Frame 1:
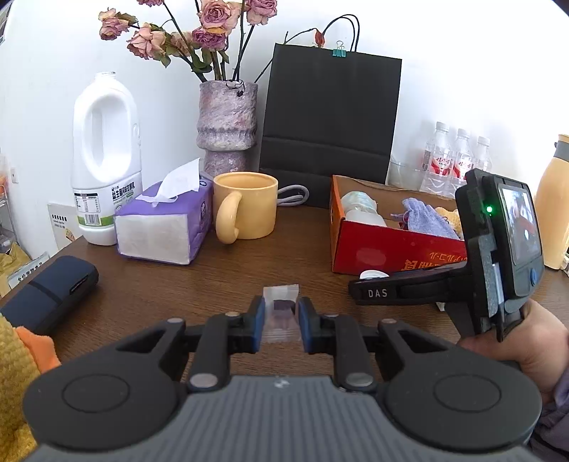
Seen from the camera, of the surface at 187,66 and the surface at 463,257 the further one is the surface at 187,66.
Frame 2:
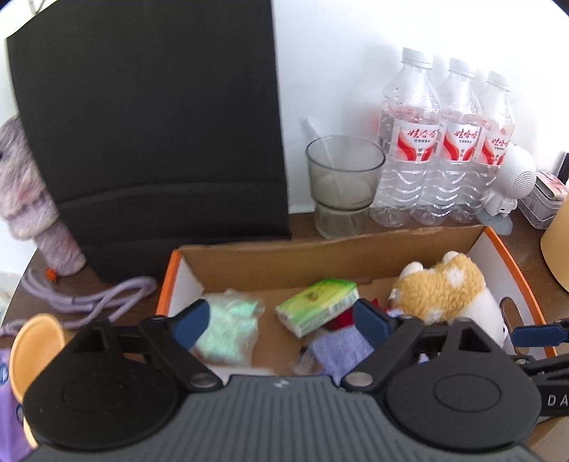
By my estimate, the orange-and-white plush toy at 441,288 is 0.21 meters from the camera.
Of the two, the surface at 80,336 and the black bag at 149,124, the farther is the black bag at 149,124.
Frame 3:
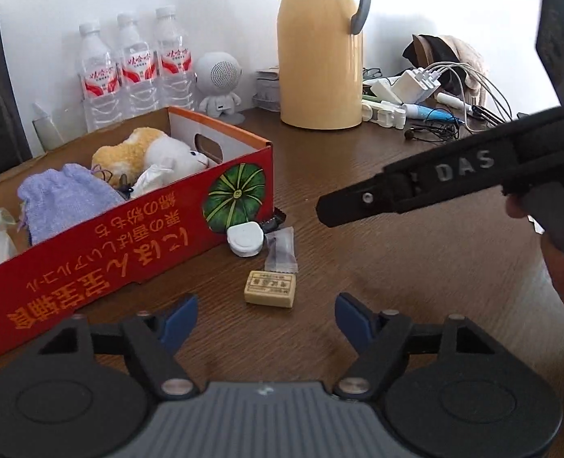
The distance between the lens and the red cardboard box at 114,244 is 0.18 meters.
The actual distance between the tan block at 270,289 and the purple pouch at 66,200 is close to 0.20 meters.
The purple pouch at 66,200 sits 0.22 meters from the camera.
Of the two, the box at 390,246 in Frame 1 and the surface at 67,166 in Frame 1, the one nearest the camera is the box at 390,246 in Frame 1.
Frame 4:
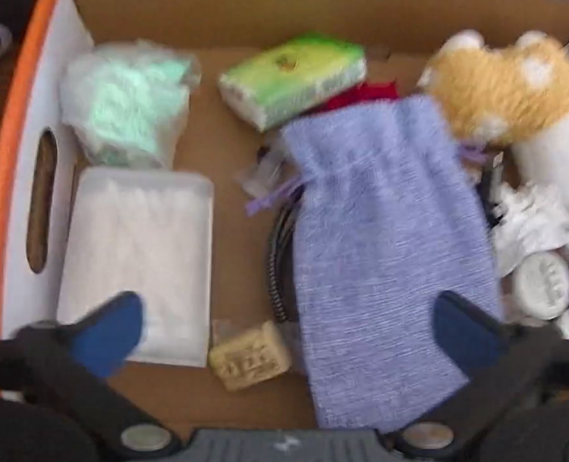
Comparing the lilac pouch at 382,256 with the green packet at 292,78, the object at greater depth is the green packet.
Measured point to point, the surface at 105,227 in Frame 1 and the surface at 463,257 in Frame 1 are 0.47 meters apart.
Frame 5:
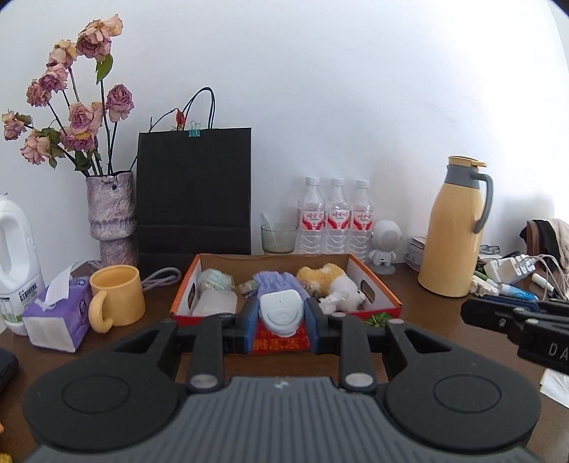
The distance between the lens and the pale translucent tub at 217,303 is 0.41 meters.
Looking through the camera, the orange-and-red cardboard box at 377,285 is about 0.44 meters away.
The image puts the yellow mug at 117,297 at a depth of 0.36 meters.
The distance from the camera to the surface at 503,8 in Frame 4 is 0.24 meters.
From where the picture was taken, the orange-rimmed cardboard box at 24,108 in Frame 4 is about 0.18 meters away.
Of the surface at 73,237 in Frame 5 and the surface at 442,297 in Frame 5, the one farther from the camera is the surface at 73,237 in Frame 5.
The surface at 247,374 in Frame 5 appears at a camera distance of 0.31 meters.
